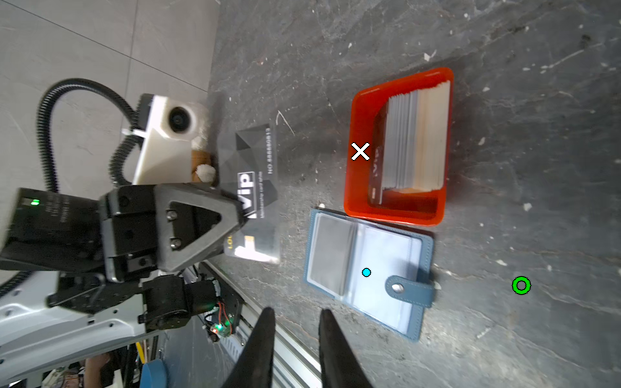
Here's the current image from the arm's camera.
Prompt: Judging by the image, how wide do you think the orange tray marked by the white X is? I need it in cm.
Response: 9.7 centimetres

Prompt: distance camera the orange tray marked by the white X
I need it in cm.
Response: 25.7 centimetres

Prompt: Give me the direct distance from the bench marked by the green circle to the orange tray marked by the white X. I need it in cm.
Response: 17.7 centimetres

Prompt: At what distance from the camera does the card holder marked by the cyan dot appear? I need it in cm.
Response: 25.7 centimetres

